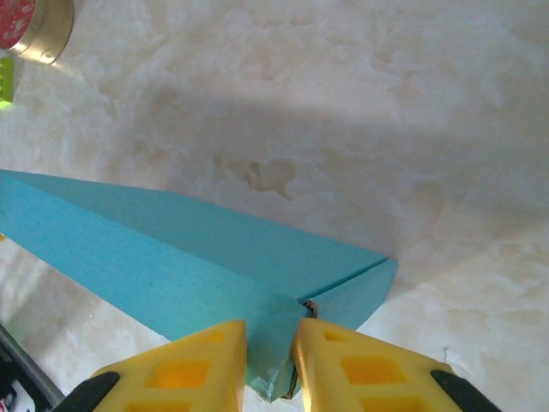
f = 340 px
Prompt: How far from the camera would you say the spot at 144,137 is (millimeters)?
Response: 317 millimeters.

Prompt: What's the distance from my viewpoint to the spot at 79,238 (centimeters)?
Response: 13.9 centimeters.

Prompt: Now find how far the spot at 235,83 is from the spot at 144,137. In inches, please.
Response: 4.2 inches.

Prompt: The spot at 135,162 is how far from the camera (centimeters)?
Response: 32.0 centimeters.

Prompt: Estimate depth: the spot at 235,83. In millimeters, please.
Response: 273 millimeters.

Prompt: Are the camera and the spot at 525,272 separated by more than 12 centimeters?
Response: Yes.

